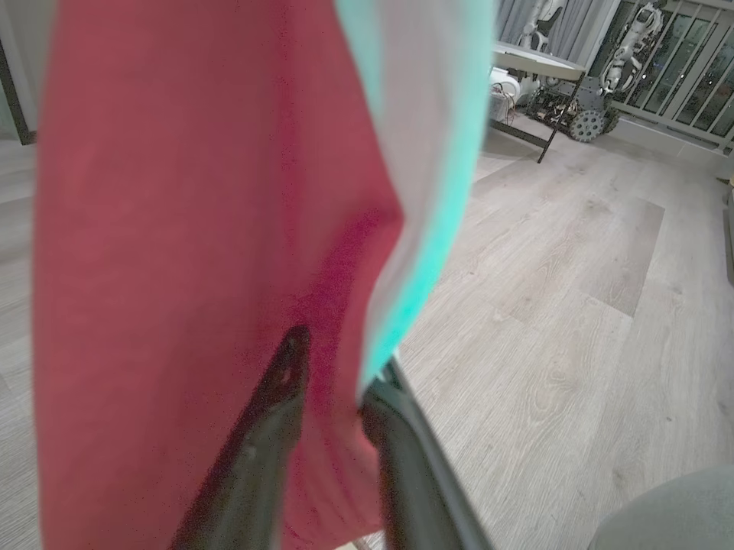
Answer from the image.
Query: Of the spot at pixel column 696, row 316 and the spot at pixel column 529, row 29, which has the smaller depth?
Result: The spot at pixel column 696, row 316
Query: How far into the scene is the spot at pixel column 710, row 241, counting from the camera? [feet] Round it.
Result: 6 feet
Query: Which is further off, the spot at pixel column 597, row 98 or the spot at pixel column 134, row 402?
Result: The spot at pixel column 597, row 98
